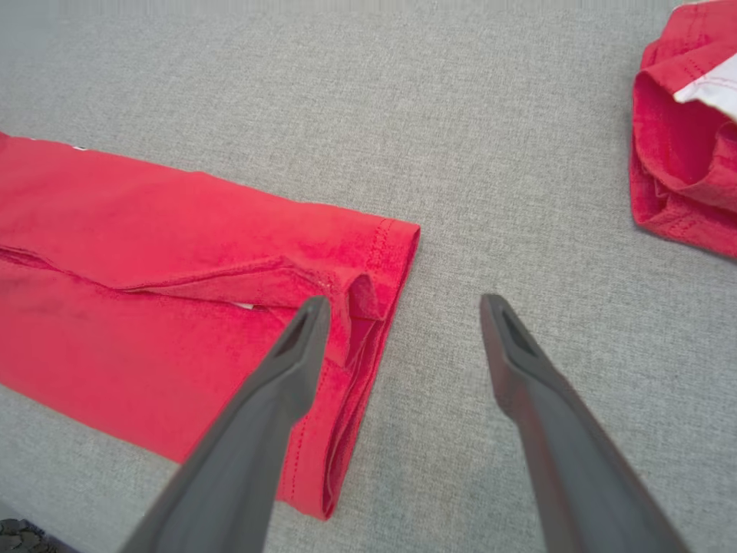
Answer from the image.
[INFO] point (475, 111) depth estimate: 21 centimetres
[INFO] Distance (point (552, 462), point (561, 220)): 14 centimetres
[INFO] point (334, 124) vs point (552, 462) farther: Point (334, 124)
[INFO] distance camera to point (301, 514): 16 centimetres
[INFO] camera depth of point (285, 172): 22 centimetres
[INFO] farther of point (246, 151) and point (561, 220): Point (246, 151)
